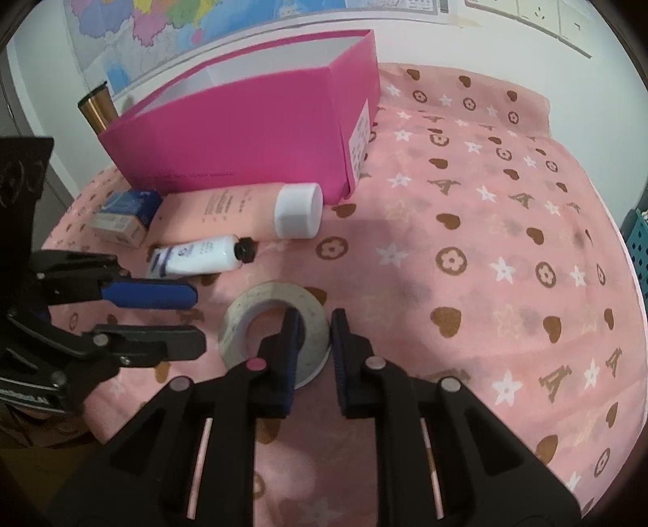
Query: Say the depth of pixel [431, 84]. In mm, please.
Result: 269 mm.
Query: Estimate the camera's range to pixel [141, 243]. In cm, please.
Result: 20.9 cm.
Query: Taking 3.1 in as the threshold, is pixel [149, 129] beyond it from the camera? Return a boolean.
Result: True
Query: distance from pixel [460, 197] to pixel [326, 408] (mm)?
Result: 176 mm.
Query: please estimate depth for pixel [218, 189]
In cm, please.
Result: 19.0 cm.
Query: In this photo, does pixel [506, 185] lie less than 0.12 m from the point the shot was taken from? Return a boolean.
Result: False
